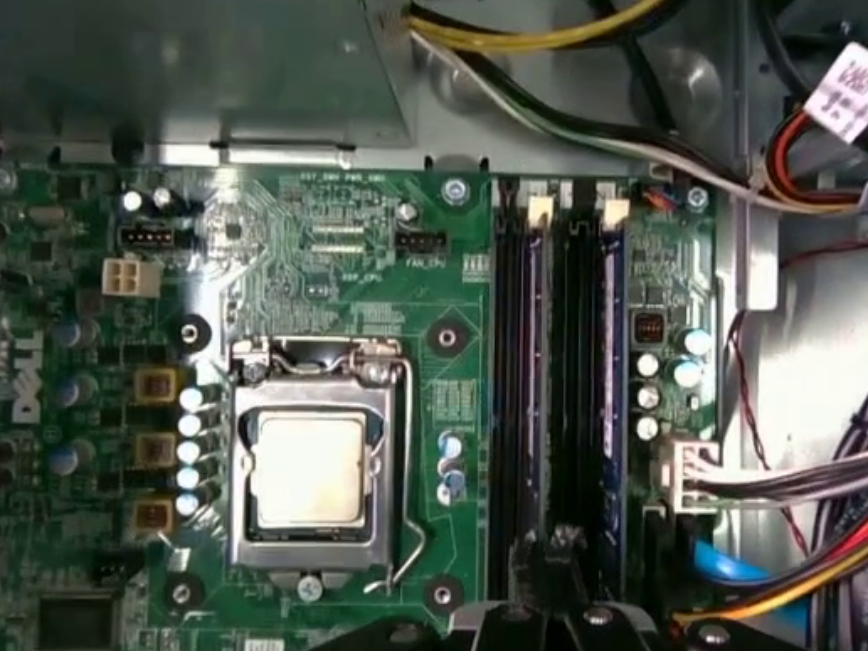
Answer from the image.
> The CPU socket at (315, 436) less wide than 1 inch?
No
